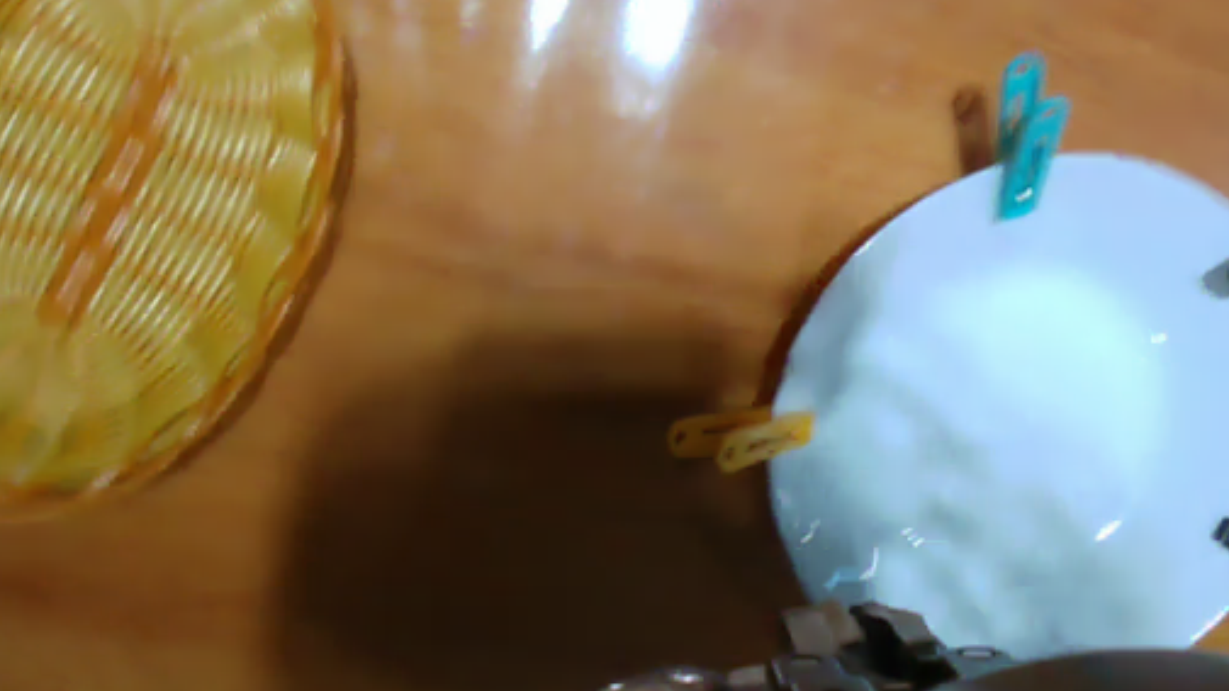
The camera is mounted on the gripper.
What's the minimum gripper opening that fits around the blue clip at (1030, 125)?
=> about 2.1 cm
Depth of the blue clip at (1030, 125) from the viewer?
=> about 38.0 cm
How long is the blue clip at (1030, 125) in actual size?
=> about 5.2 cm
Where along the depth axis is the white bowl, counting from the camera?
=> about 44.1 cm
